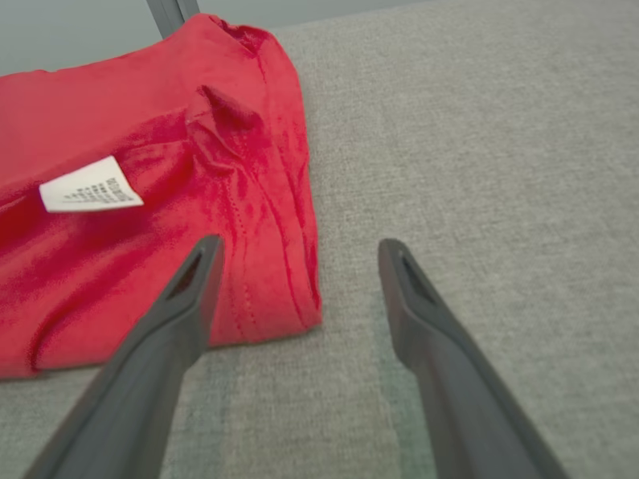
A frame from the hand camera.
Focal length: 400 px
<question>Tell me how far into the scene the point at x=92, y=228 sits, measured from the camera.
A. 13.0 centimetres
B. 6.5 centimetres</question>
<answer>A.</answer>
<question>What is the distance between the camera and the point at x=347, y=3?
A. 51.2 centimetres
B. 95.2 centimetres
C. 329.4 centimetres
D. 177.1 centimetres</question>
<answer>A.</answer>
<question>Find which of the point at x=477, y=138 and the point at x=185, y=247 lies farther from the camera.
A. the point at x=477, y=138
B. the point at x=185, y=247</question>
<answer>A.</answer>
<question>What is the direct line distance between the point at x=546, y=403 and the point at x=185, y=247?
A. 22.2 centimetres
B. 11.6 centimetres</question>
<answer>B.</answer>
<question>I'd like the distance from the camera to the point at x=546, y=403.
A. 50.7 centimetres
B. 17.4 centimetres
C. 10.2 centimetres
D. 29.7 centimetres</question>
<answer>C.</answer>
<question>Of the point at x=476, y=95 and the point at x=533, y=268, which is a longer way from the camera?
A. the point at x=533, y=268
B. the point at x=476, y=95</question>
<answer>B.</answer>
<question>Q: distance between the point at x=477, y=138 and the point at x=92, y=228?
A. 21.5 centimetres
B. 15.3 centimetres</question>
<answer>B.</answer>
